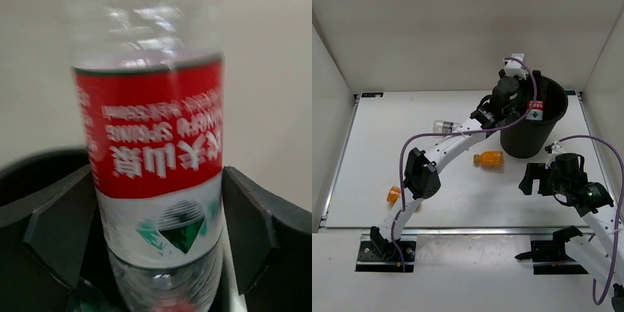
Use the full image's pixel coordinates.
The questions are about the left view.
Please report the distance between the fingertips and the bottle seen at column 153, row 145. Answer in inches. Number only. 1.7
